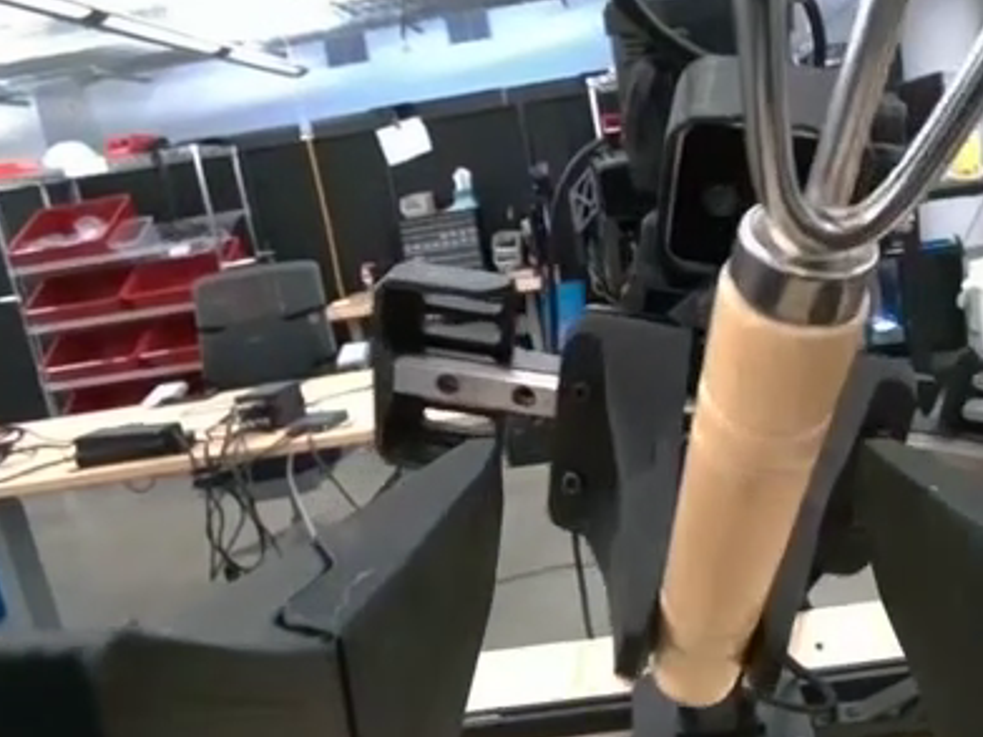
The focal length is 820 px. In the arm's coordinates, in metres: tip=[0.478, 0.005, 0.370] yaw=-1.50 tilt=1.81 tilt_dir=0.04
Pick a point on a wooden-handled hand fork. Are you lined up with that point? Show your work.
Wooden-handled hand fork: pixel (745, 461)
Where the gripper would land if it went straight down: (687, 483)
Gap right in the picture ≈ 0.008 m
Gap up in the picture ≈ -0.007 m (measured parallel to the ground, though from here the point appears above the landing spot)
Picture right, in the arm's axes = (cos(yaw), sin(yaw)) = (cos(-1.50), sin(-1.50)) = (0.071, -0.997)
Picture up, in the arm's axes = (-sin(yaw), cos(yaw)) = (0.997, 0.071)
Move = gap right * picture right + gap up * picture up = 0.008 * (0.071, -0.997) + (-0.007) * (0.997, 0.071) = (-0.006, -0.008) m
Goal = tip + move = (0.478, 0.005) + (-0.006, -0.008) = (0.472, -0.003) m
Distance to move = sqrt((-0.006)^2 + (-0.008)^2) = 0.010 m
Lined up (within 0.02 m)? 0.010 < 0.02, so yes
